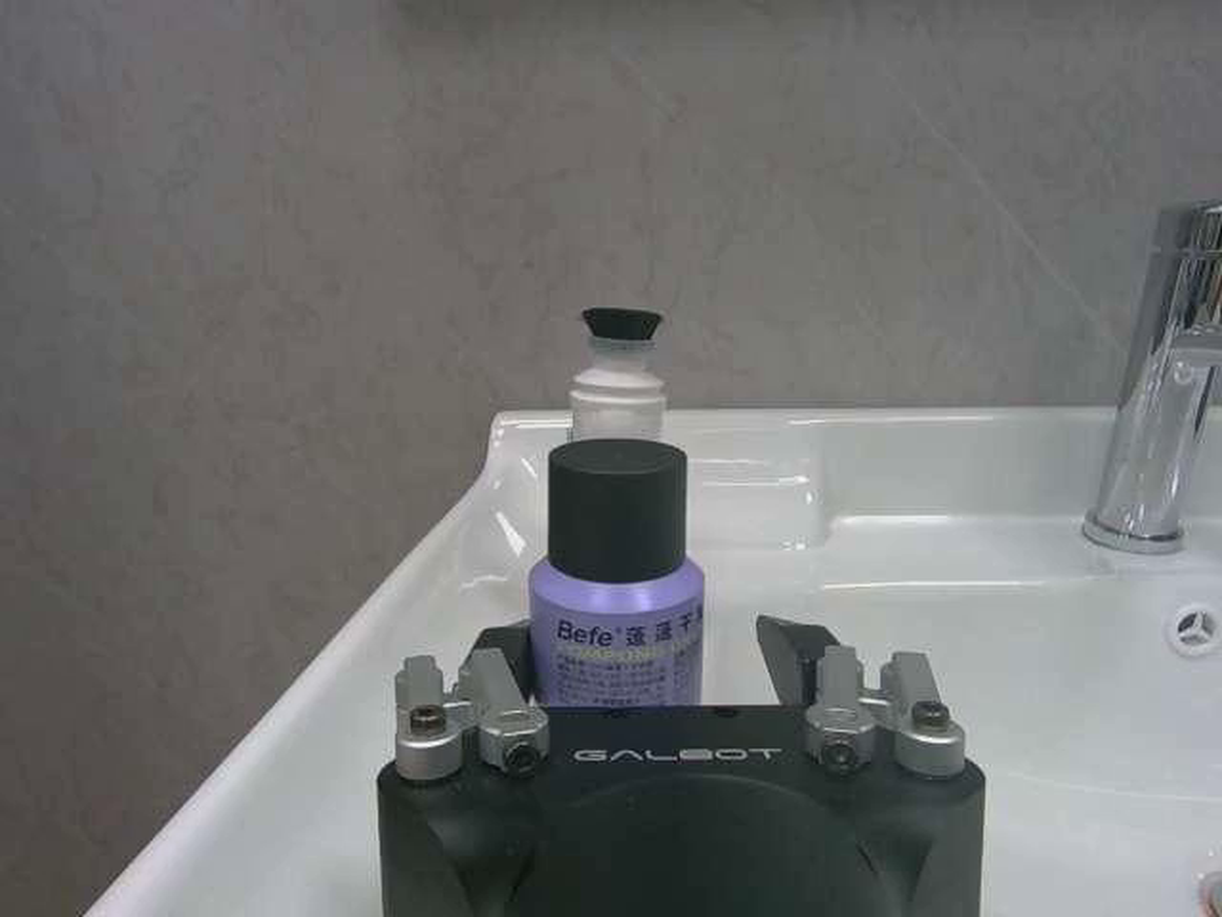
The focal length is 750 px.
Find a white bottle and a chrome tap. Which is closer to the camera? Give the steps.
White bottle: pixel (619, 394), depth ≈ 29.5 cm
Chrome tap: pixel (1165, 383), depth ≈ 40.1 cm
Comparison: 29.5 < 40.1
Closer to the camera: white bottle
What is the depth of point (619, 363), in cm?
29.7
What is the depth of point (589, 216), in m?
0.481
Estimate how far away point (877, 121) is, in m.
0.453
